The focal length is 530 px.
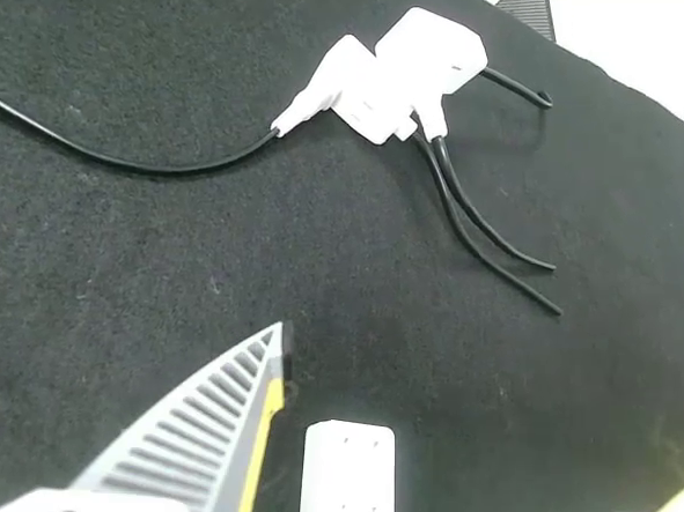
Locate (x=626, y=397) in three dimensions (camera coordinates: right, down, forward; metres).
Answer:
(0.155, 0.077, 0.294)

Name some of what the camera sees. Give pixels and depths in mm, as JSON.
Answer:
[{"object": "white outlet socket", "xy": [348, 485], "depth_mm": 184}]

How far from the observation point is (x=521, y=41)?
38.3cm

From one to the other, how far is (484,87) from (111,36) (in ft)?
0.734

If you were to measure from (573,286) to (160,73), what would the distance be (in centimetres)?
24.8

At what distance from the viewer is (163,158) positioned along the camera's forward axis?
0.217 meters

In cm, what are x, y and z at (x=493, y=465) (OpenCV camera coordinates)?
(6.7, 9.3, 23.7)

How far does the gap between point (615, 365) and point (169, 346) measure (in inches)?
9.54

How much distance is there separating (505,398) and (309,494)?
0.370 feet

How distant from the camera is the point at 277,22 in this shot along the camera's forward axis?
27.8cm

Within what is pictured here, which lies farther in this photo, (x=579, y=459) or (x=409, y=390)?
(x=579, y=459)

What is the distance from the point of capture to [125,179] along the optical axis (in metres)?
0.206

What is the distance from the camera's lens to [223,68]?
25.0 cm

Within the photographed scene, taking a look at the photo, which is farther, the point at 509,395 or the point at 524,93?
the point at 524,93

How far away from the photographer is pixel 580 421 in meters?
0.271

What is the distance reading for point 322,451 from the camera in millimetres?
187

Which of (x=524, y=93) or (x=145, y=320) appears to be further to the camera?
(x=524, y=93)

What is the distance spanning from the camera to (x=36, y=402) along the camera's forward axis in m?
0.164
